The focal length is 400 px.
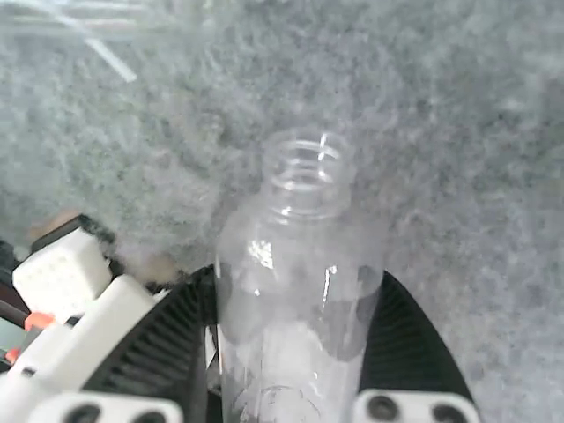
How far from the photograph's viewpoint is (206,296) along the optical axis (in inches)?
4.74

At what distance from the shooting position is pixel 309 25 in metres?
0.114

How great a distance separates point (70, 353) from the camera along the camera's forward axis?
14.4cm

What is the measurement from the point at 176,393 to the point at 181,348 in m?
0.014

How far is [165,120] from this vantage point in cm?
14.4

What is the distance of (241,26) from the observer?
0.393ft

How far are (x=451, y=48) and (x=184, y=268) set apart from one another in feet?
0.454

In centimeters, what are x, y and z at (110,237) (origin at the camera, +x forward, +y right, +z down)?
(18.6, -8.4, 1.2)

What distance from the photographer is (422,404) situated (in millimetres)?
77

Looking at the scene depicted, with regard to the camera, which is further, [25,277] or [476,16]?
[25,277]

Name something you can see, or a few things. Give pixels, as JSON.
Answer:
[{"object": "uncapped bottle", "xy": [300, 237]}]

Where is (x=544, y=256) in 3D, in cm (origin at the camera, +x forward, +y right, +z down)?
(13.2, 8.4, 1.5)

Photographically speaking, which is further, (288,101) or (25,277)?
(25,277)

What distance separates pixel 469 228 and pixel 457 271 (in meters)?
0.019

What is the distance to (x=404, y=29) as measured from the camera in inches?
4.27

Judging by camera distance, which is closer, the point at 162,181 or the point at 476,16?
the point at 476,16

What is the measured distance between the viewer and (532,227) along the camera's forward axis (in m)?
0.128

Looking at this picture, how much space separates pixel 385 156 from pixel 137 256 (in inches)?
4.94
